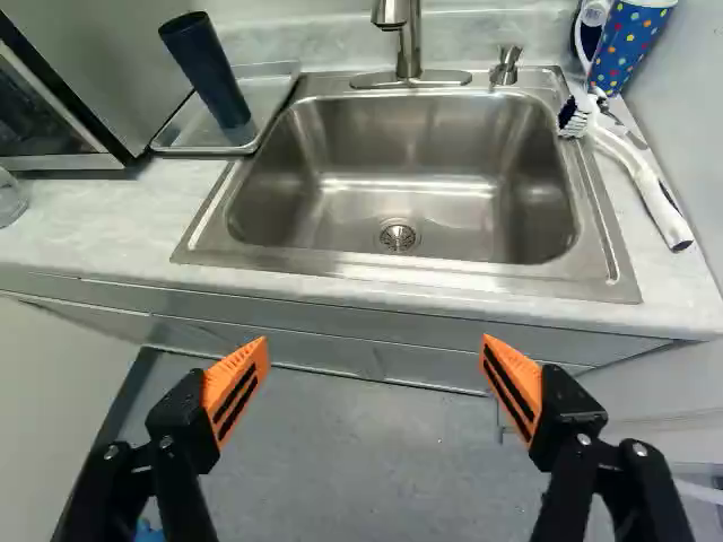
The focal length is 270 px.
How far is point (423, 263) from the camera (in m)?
0.359
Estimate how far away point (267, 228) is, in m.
0.552
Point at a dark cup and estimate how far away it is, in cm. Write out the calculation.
Position in the image: (209, 73)
Endpoints: (191, 81), (229, 63)
Apparent size = √((229 − 191)² + (81 − 63)²) = 42 px
Physical size ≈ 7.4 cm
Depth = focal length × physical size ÷ apparent size = 270 × 7.4 ÷ 42 = 47.6 cm
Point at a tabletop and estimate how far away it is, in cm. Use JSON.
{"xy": [90, 230], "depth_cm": 46.1}
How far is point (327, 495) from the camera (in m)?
0.950
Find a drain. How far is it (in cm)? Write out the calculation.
Position in the image: (398, 235)
Endpoints: (382, 232), (413, 243)
Apparent size = √((413 − 382)² + (243 − 232)²) = 33 px
Physical size ≈ 8.1 cm
Depth = focal length × physical size ÷ apparent size = 270 × 8.1 ÷ 33 = 66.3 cm
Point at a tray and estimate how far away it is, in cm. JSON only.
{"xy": [203, 150], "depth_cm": 52.3}
